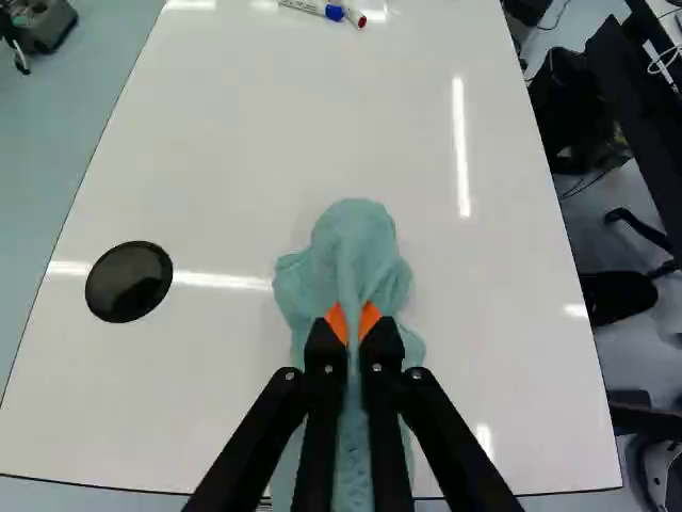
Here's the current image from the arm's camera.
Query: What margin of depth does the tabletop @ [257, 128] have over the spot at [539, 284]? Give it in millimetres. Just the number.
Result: 49
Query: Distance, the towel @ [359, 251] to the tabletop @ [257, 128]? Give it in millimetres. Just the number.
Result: 276
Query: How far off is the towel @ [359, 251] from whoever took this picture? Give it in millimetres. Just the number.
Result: 174
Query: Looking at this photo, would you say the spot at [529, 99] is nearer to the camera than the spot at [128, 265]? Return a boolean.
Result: False
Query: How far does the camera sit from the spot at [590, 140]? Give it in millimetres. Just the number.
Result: 1250
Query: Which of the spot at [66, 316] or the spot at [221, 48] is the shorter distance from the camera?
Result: spot at [66, 316]
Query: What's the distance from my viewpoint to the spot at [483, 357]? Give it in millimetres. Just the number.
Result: 265
